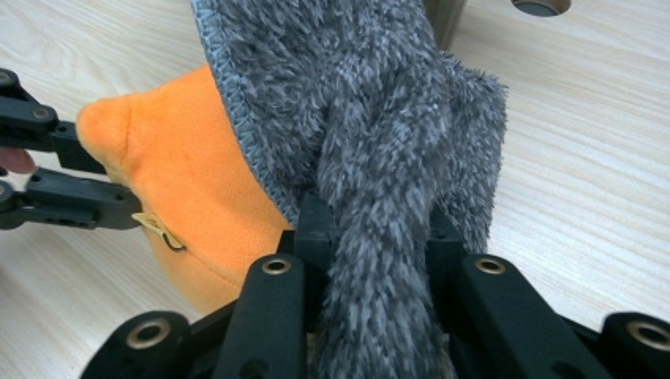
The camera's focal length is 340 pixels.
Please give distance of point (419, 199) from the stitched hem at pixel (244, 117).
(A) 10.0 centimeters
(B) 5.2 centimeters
B
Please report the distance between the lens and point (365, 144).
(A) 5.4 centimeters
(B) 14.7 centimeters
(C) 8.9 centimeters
C
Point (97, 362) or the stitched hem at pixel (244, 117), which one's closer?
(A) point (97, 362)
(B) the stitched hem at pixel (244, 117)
A
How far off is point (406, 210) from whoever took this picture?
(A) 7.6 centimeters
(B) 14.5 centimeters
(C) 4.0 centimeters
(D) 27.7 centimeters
A
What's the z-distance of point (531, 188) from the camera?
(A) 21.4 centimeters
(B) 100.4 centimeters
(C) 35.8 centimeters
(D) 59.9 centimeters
A
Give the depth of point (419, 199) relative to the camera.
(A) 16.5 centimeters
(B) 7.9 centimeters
B
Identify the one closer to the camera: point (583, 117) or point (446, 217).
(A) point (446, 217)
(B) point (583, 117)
A
